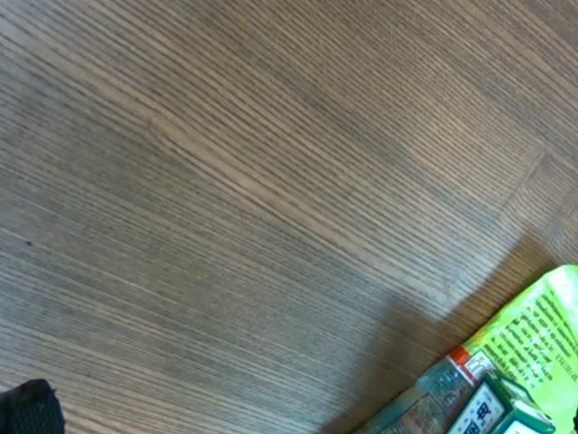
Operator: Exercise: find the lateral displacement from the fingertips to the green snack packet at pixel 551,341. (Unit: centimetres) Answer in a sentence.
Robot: To line the gripper up with the green snack packet at pixel 551,341, it needs to move 12 cm to the right.
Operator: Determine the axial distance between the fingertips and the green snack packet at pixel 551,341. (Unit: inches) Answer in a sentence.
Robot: The forward distance from the fingertips along the gripper's pointing direction to the green snack packet at pixel 551,341 is 6 in.
